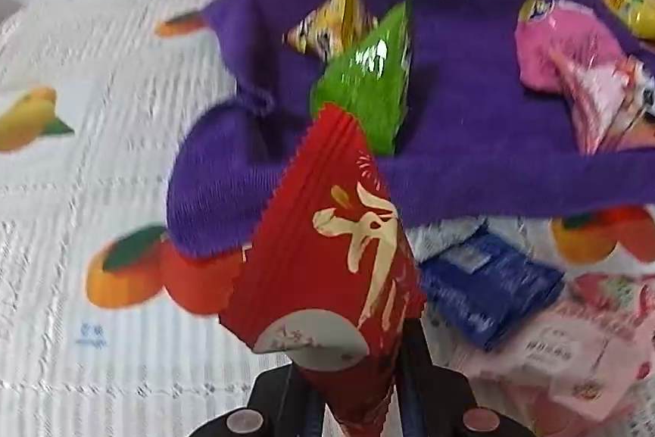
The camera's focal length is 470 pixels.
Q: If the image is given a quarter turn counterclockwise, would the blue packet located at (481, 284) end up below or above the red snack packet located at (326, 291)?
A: Above
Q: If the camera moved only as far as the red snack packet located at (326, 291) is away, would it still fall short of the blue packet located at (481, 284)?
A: Yes
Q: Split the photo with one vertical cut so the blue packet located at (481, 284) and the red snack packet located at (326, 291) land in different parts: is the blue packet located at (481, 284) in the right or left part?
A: Right
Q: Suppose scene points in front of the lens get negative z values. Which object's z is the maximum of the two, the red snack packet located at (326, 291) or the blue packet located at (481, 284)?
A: The red snack packet
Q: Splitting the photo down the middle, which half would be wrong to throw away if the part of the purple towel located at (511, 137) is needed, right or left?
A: Right
